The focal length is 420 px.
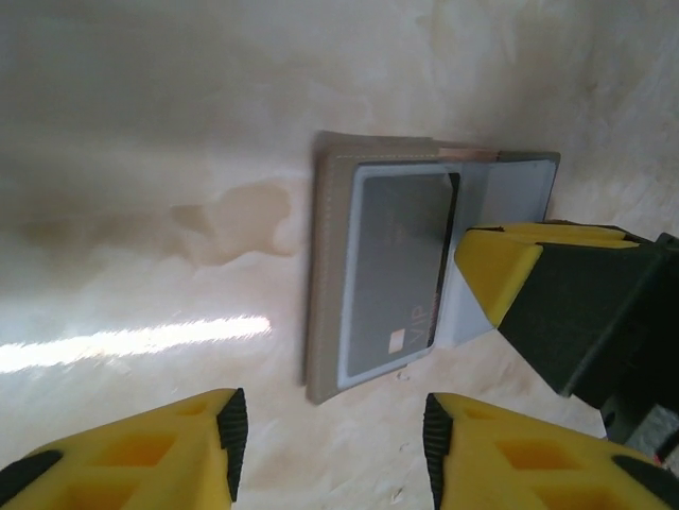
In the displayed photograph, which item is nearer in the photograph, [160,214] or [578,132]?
[160,214]

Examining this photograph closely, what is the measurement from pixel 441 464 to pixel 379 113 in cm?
11.7

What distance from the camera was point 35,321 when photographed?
110mm

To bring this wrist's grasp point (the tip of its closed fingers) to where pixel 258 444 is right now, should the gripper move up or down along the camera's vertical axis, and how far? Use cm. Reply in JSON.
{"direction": "down", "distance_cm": 4.3}

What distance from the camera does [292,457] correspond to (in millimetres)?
188

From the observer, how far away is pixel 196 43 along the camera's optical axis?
0.362ft

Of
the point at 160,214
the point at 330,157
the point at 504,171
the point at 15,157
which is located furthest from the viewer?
the point at 504,171

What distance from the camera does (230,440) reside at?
86 millimetres

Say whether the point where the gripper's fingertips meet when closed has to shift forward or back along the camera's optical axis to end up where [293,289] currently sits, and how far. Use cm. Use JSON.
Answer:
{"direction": "forward", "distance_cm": 6.3}

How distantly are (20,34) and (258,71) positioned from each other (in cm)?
5.7

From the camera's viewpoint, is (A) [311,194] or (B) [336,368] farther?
(B) [336,368]

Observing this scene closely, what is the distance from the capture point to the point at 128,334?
0.412ft

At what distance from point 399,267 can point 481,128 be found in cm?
7.6

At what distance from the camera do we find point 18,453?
0.388ft

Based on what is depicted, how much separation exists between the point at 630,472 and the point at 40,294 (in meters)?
0.131

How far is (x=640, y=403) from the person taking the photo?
0.449 feet

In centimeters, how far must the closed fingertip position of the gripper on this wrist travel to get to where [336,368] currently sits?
8.1

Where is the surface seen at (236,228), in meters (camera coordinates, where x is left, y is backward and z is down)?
(0.031, -0.135, -0.010)

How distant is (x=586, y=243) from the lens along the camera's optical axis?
0.476 feet

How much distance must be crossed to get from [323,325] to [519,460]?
3.87 inches

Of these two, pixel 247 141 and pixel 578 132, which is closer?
pixel 247 141

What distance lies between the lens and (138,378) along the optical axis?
5.20 inches

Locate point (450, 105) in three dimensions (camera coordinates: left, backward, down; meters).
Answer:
(-0.049, -0.173, -0.064)

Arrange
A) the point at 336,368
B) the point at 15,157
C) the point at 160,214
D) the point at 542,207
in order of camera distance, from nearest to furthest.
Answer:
the point at 15,157, the point at 160,214, the point at 336,368, the point at 542,207

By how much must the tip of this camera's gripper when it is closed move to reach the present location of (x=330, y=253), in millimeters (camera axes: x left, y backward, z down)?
(2, -59, -36)

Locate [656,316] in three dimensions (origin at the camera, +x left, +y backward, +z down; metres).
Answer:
(-0.110, -0.140, 0.019)

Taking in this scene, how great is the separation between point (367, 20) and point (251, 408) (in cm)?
14.7
